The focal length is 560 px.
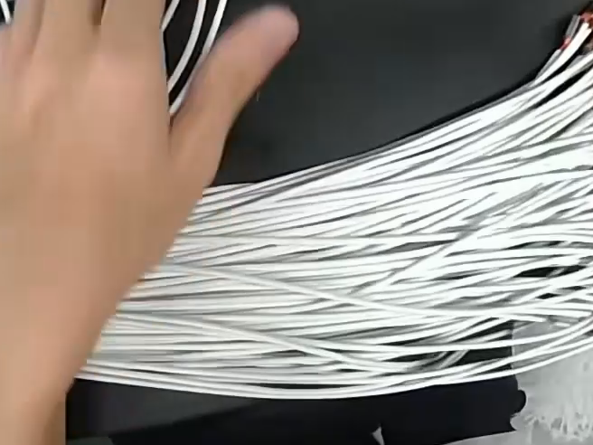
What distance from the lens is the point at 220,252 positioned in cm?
27.0

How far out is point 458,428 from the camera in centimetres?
51.8

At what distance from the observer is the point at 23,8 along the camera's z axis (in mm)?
181

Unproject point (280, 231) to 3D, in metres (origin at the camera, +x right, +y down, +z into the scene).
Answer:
(-0.008, 0.005, 0.272)

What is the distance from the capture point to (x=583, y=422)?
77.0 cm

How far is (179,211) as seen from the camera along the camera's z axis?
0.191m

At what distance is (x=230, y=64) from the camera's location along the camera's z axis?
186 millimetres

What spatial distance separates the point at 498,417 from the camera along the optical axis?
1.717ft

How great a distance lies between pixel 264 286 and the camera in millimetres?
265

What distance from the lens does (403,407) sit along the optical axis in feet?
1.878
